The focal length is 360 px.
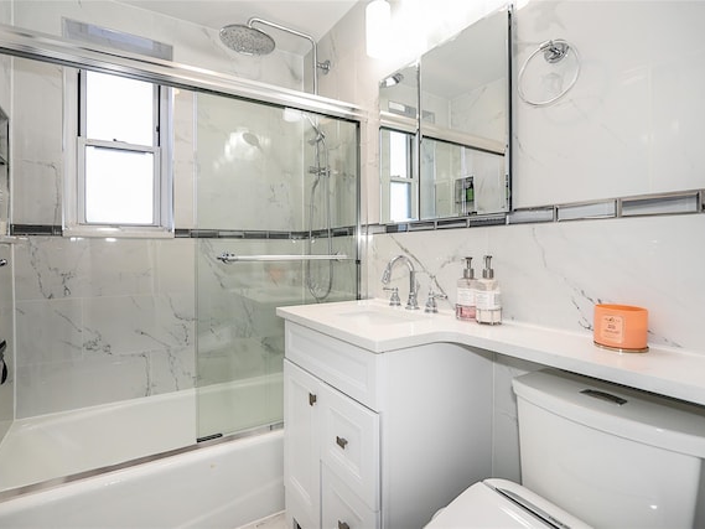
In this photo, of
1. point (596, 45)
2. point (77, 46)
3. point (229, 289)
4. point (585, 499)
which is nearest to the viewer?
point (585, 499)

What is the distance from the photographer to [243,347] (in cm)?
177

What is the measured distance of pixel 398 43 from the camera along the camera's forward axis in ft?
5.56

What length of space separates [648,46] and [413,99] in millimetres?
840

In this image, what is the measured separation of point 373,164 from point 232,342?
3.71 ft

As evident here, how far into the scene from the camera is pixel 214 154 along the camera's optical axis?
1.69 meters

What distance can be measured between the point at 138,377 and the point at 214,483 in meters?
0.98

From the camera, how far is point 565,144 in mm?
1076

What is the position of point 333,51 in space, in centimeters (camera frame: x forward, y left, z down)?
(222, 12, -131)

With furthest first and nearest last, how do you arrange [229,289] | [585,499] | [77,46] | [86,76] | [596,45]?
[86,76] → [229,289] → [77,46] → [596,45] → [585,499]

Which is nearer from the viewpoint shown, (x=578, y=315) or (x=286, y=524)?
(x=578, y=315)

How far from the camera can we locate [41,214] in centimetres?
185

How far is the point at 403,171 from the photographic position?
1658mm

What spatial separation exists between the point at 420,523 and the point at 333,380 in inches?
18.5

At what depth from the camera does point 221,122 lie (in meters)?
1.68

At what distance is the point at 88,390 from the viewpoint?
6.40 feet

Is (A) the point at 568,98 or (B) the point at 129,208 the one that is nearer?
(A) the point at 568,98

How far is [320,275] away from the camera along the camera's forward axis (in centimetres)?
192

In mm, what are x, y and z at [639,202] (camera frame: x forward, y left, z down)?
(923, -708, -153)

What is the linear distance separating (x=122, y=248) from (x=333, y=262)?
4.07 ft

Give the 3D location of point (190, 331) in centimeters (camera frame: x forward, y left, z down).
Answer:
(224, 102, 42)

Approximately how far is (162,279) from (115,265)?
0.26 m
